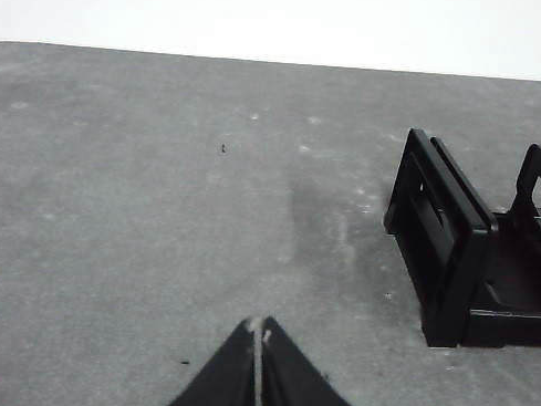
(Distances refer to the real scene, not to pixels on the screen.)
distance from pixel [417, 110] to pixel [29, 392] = 19.3 in
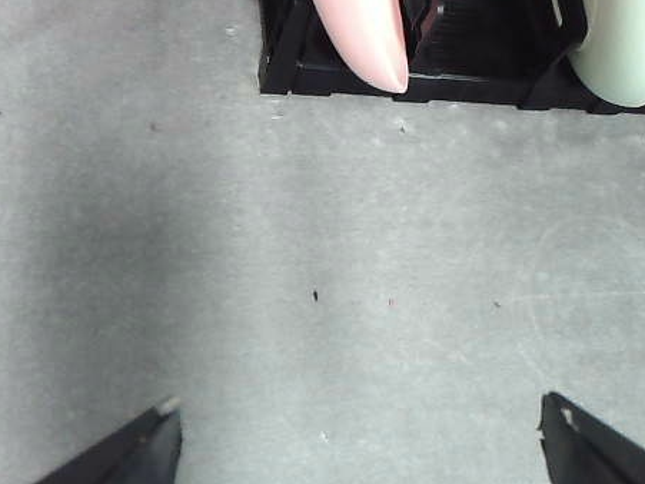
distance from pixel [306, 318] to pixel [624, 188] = 9.5 in
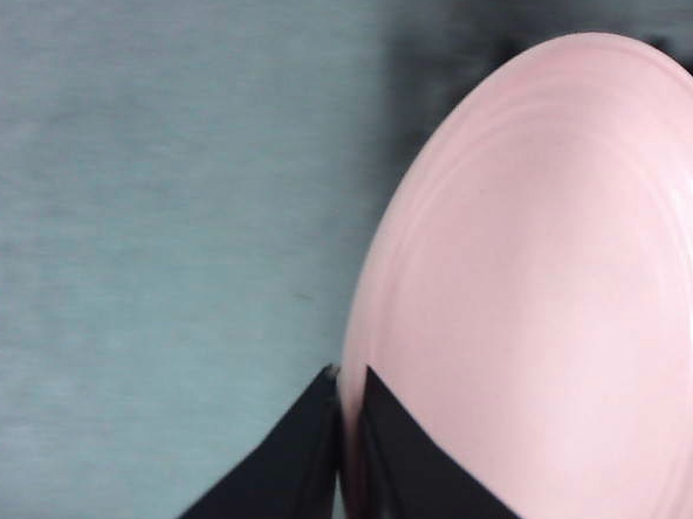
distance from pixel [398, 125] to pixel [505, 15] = 4.2 in
